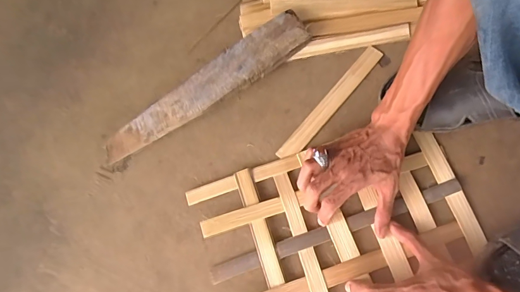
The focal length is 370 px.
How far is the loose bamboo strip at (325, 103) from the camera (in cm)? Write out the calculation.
Opposite edges: (378, 49), (283, 158)
Actual span ~ 21.3 cm
Span in pixels = sqrt((378 - 283)**2 + (158 - 49)**2) = 145 px
Depth = focal length * actual span / span in pixels = 370 * 21.3 / 145 = 54.4 cm
